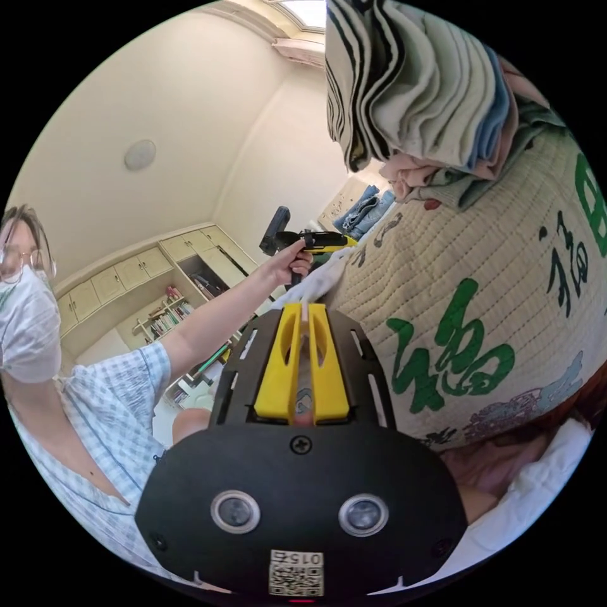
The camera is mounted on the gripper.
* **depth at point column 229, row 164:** 2.7 metres
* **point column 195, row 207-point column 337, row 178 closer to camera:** point column 337, row 178
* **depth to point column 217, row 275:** 3.1 metres
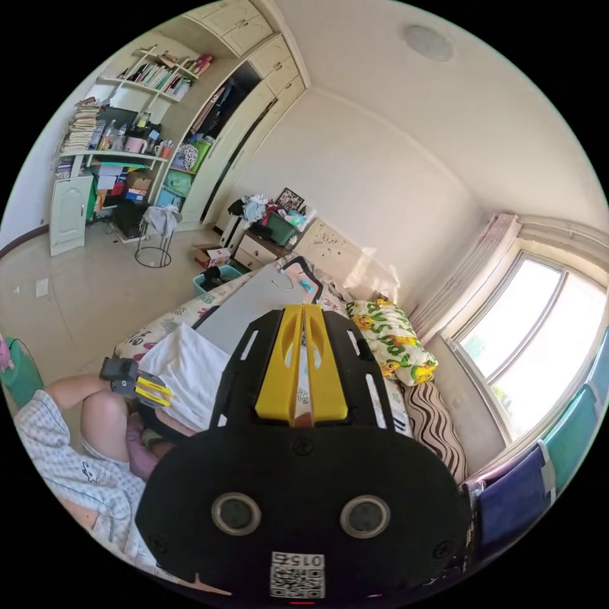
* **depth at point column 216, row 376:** 0.7 metres
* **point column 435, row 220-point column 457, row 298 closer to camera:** point column 457, row 298
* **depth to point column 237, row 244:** 2.5 metres
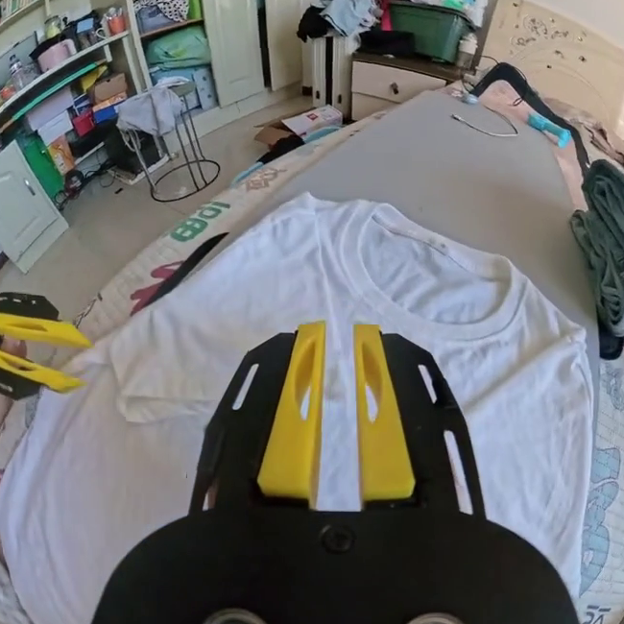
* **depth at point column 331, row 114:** 1.5 metres
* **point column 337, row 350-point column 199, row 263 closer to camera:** point column 337, row 350
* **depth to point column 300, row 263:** 0.3 metres
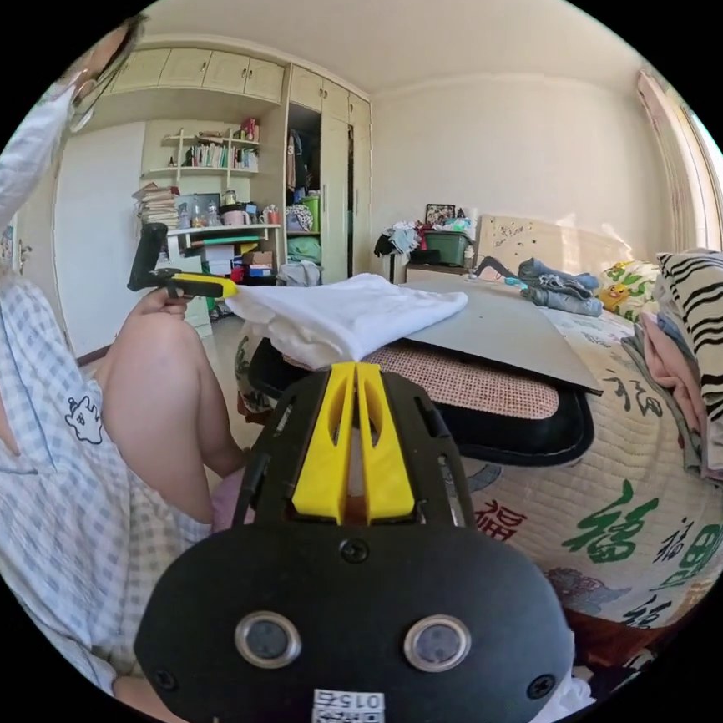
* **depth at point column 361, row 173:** 2.6 metres
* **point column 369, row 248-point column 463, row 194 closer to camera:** point column 463, row 194
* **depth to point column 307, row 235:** 2.6 metres
